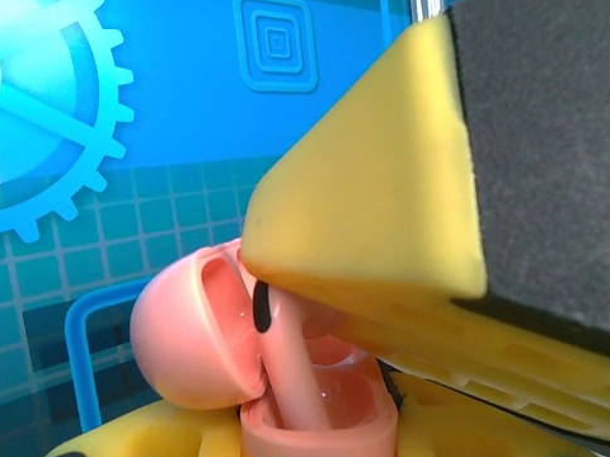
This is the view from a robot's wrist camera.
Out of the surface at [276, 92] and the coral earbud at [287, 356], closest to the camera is the coral earbud at [287, 356].
